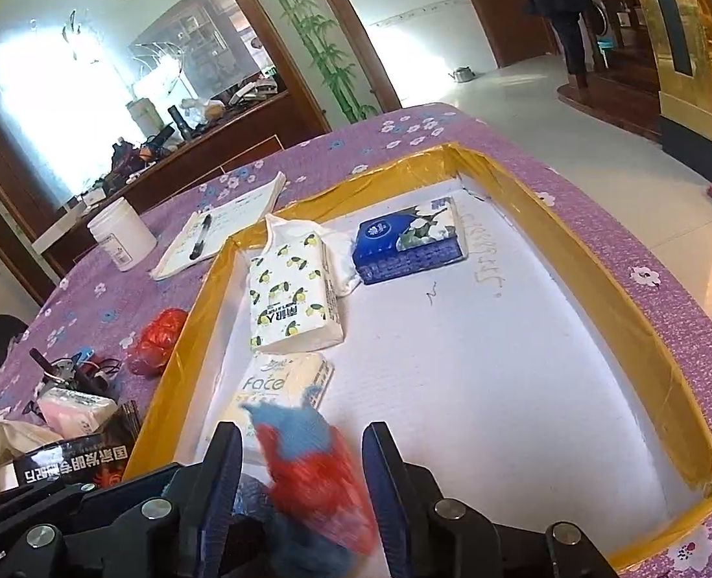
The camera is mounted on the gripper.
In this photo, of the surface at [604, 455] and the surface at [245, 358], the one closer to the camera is the surface at [604, 455].
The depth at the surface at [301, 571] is 12.0cm.
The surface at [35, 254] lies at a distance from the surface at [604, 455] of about 208.1cm.
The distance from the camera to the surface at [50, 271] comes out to 148.5cm.
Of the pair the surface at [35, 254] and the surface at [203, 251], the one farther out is the surface at [35, 254].
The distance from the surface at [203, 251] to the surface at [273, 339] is 30.0cm.
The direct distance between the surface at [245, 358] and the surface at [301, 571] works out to 16.6cm.
